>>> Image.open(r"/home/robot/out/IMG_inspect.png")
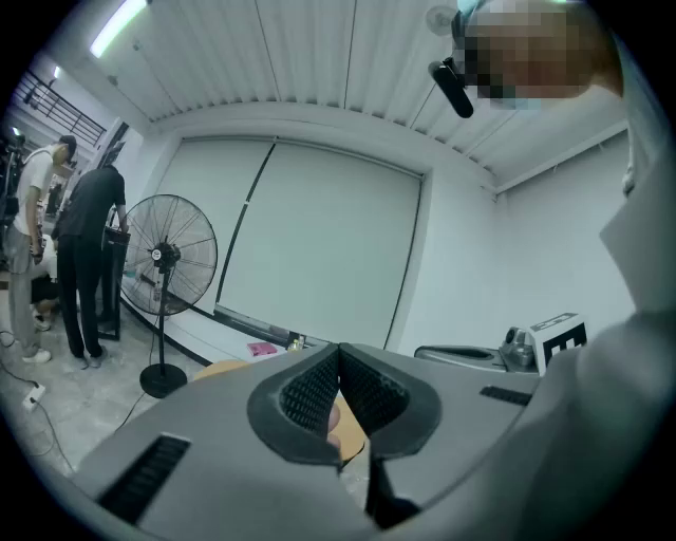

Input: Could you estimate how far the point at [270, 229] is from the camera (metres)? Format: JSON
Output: {"result_m": 1.46}
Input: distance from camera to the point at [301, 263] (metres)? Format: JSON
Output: {"result_m": 1.46}
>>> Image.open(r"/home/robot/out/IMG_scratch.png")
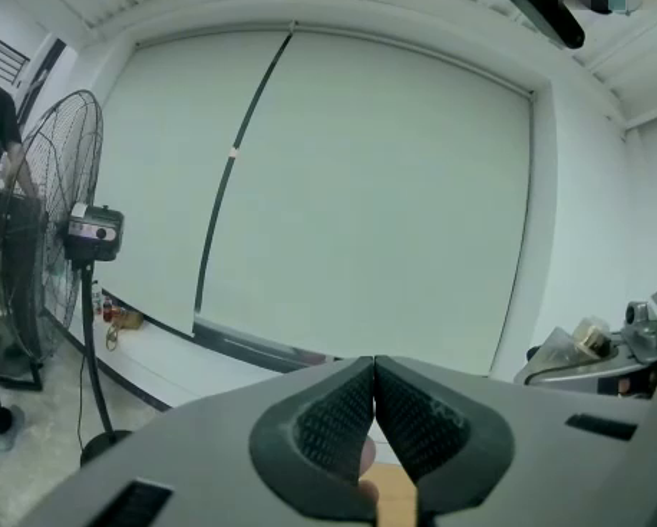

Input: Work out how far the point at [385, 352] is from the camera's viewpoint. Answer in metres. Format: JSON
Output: {"result_m": 1.07}
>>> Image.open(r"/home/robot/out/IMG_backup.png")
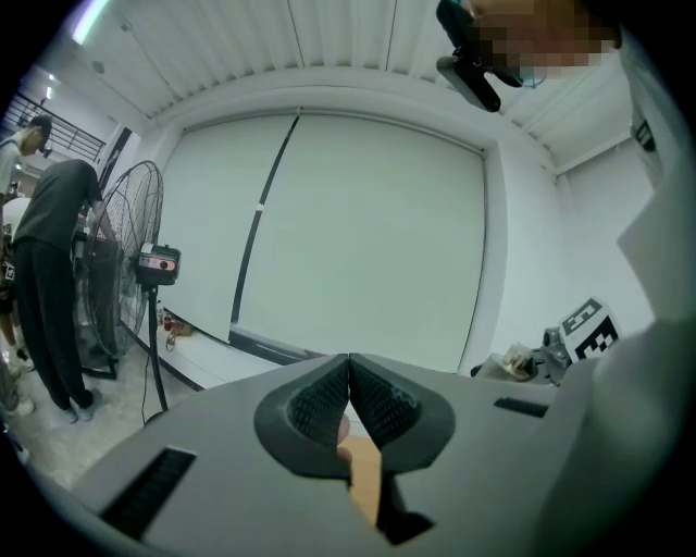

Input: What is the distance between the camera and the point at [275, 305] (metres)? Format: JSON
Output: {"result_m": 1.07}
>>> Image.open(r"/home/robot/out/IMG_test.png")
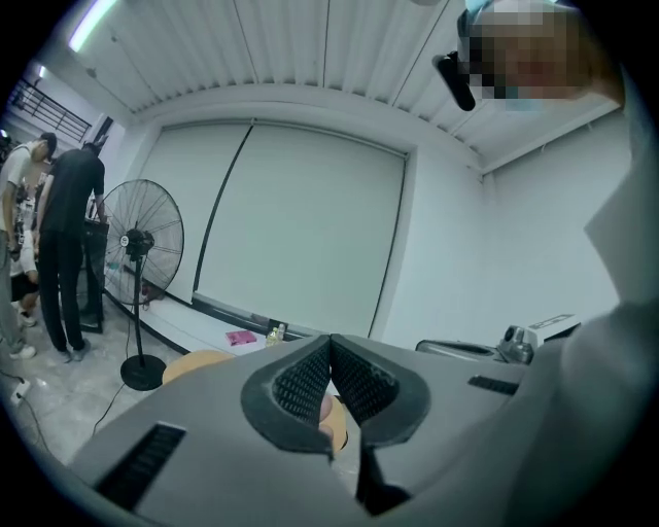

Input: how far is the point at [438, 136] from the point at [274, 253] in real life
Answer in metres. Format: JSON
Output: {"result_m": 2.07}
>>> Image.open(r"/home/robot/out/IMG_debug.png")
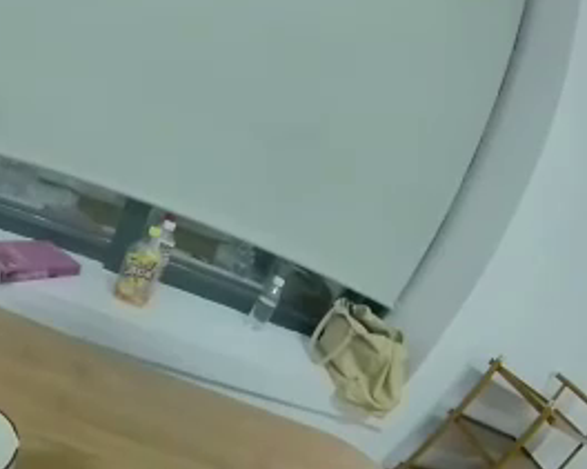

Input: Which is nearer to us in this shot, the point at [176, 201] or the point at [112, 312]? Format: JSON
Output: {"result": "point at [112, 312]"}
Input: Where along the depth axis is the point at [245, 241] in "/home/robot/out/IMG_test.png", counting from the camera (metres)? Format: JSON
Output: {"result_m": 1.30}
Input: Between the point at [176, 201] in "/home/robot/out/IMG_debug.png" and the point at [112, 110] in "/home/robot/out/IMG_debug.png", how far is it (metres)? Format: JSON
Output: {"result_m": 0.28}
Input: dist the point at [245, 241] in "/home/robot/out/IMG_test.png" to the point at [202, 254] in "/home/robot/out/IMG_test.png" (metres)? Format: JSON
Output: {"result_m": 0.49}
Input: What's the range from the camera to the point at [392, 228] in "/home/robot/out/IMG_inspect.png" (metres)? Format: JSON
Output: {"result_m": 1.53}
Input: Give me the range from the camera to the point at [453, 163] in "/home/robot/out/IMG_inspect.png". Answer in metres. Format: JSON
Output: {"result_m": 1.33}
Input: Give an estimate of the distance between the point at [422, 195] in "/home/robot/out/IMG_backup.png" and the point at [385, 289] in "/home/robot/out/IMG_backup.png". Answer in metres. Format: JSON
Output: {"result_m": 0.75}
